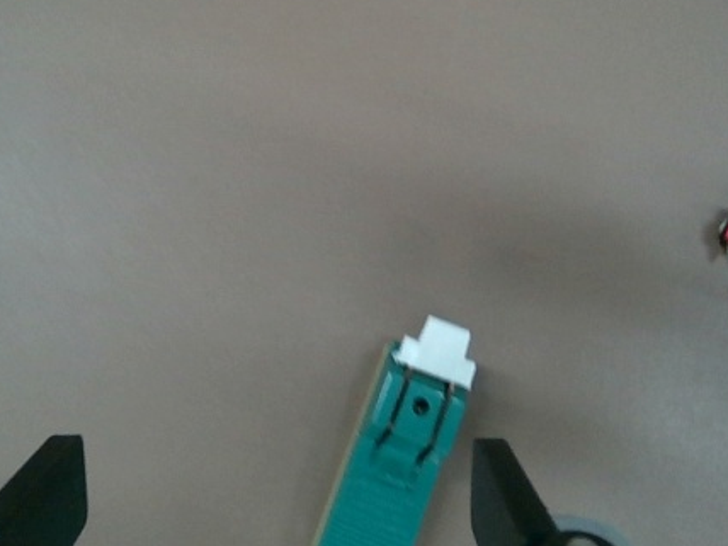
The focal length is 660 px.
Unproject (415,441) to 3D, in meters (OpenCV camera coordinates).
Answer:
(0.024, 0.080, 0.324)

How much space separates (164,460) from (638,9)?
41.7 cm

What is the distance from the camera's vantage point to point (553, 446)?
0.378 m

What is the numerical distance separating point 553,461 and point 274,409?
156 millimetres

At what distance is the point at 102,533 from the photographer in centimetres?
34.2

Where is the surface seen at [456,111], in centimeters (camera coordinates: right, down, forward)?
(5.8, -10.3, 41.7)

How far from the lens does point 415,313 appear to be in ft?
1.266

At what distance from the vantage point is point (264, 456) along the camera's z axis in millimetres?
359

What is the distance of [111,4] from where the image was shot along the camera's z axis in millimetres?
408

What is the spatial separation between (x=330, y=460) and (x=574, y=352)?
152 mm

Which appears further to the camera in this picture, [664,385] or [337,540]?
[664,385]

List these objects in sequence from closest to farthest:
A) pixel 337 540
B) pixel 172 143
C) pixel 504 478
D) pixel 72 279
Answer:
pixel 504 478
pixel 337 540
pixel 72 279
pixel 172 143

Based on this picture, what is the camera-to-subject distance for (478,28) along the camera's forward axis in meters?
0.432

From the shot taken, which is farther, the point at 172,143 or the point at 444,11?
the point at 444,11

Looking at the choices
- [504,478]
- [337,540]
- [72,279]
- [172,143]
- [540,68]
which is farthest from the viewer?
[540,68]

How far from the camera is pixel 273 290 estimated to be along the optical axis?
38.0cm

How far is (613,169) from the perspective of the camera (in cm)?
42.0

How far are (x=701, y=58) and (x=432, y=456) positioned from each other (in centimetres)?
32.3

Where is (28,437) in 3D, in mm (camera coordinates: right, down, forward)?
(-180, 89, 347)

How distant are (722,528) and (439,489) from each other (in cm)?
15.5

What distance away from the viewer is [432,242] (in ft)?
1.301

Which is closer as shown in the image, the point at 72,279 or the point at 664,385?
the point at 72,279

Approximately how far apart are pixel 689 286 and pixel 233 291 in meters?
0.271
